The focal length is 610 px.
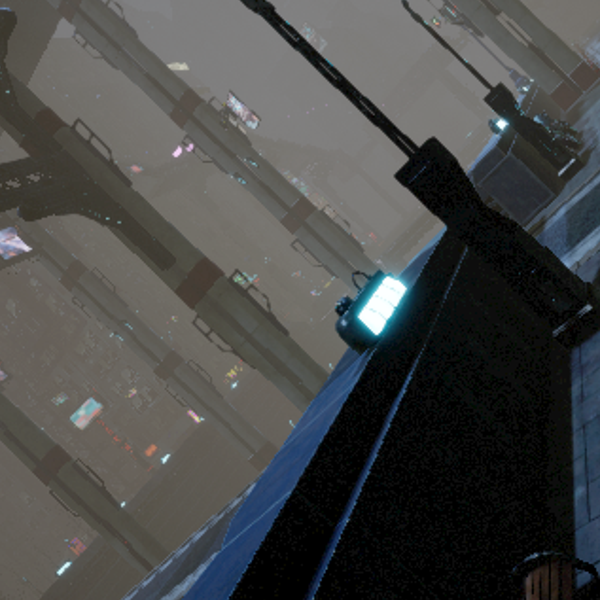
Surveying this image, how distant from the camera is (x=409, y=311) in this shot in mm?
6343

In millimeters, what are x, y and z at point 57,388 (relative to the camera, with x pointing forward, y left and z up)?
(79843, 28602, -10084)

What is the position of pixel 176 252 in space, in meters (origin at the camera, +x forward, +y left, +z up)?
(25.92, 4.91, 2.12)

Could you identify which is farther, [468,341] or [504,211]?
[504,211]

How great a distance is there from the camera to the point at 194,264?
2580 cm

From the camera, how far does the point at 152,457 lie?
77755 mm

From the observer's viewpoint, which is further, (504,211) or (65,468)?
(65,468)

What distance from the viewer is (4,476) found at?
88.0 metres

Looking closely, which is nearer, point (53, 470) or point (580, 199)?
point (580, 199)

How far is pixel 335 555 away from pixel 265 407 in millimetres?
61482

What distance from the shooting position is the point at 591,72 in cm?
2582

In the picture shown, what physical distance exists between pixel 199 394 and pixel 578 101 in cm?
3057

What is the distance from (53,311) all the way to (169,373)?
36557mm

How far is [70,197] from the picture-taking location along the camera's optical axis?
24.7 m

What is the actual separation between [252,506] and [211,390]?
39.4 metres

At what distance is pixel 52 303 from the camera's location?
2932 inches

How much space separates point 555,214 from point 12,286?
71963 millimetres

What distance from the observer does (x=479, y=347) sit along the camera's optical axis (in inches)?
253

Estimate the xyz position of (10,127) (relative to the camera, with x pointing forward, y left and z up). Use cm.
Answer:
(2671, 1202, 745)

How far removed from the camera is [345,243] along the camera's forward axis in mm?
34659

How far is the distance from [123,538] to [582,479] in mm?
34017

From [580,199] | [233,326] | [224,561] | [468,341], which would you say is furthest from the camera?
[233,326]

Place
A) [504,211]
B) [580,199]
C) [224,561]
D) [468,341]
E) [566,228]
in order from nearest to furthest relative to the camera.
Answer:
[224,561]
[468,341]
[566,228]
[580,199]
[504,211]
